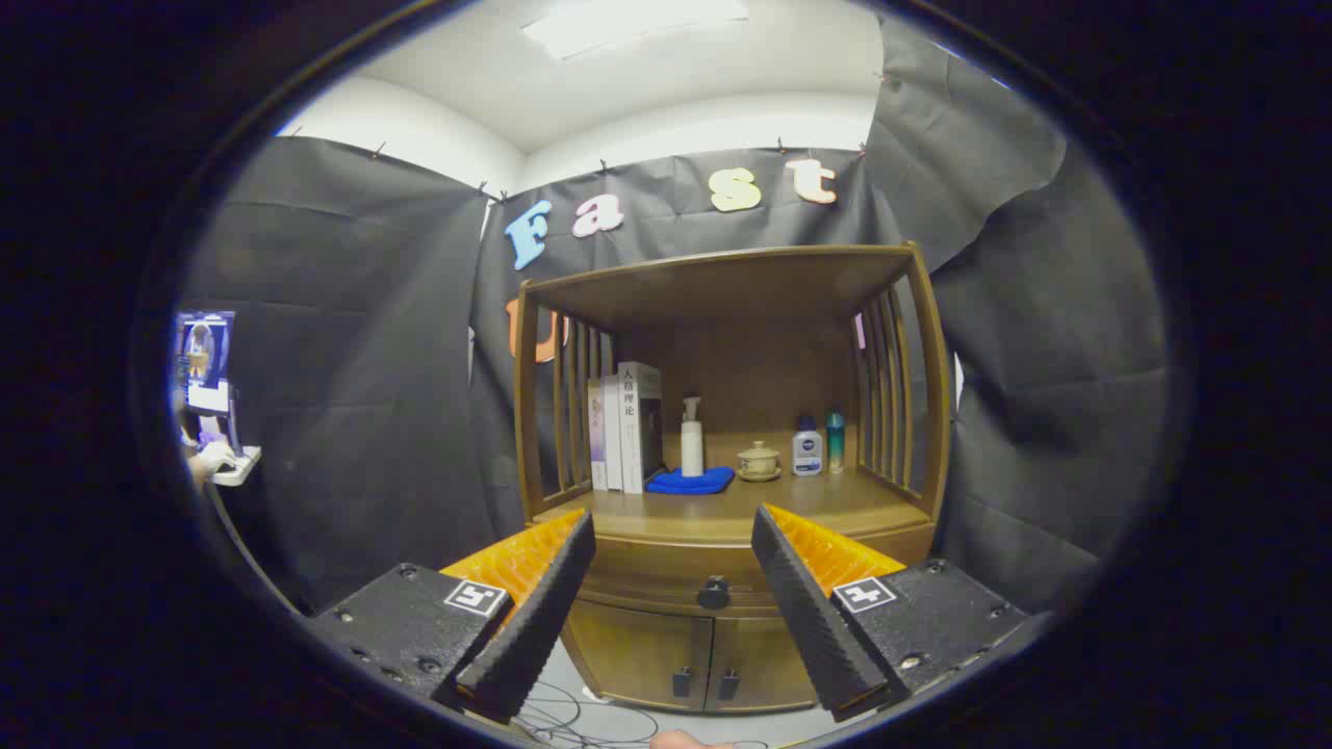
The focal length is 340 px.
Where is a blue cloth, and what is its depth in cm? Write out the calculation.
Position in the image: (668, 482)
Opposite edges: (650, 480), (729, 480)
Apparent size = 729 - 650 = 79 px
Physical size ≈ 14.0 cm
Depth = focal length × physical size / apparent size = 340 × 14.0 / 79 = 60.3 cm
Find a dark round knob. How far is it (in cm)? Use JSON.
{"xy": [714, 596], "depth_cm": 28.4}
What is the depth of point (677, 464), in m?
0.699
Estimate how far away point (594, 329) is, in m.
0.653
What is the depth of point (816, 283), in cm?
44.7
